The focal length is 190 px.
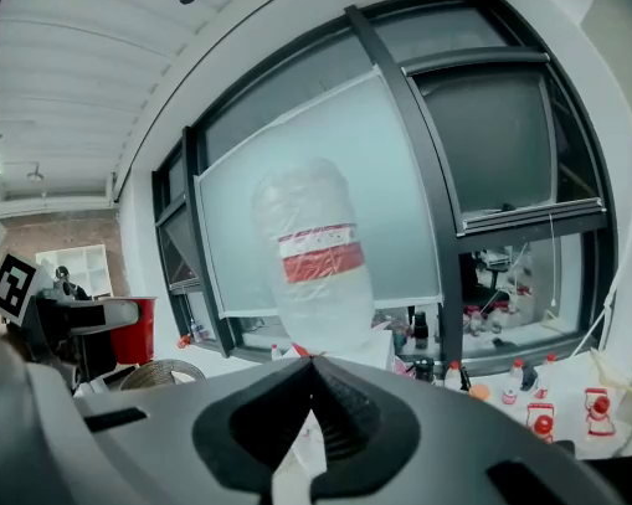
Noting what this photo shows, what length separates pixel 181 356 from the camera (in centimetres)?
158.1

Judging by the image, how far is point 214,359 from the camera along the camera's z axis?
57.44 inches

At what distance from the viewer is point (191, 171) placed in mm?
1475

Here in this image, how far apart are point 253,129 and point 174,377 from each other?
6.036 feet

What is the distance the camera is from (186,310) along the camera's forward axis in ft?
6.43

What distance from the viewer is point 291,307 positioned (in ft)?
1.33

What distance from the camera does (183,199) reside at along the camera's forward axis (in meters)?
1.50

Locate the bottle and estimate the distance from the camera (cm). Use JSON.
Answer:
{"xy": [316, 263], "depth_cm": 37.3}

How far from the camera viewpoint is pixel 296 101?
1.07m

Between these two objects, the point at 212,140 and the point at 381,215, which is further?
the point at 212,140

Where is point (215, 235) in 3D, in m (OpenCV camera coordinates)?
(-0.832, -0.152, 1.449)

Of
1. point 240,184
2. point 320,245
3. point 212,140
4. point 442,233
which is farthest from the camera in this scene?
point 212,140

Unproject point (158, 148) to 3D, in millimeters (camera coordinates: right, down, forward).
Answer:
(-1737, -1190, 1587)

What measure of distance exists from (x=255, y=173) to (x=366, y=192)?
2.505 feet

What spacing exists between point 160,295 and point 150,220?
3.051ft

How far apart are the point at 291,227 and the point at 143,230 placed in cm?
242.0

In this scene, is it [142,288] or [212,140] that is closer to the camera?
[212,140]

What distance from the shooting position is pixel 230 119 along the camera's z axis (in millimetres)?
1353
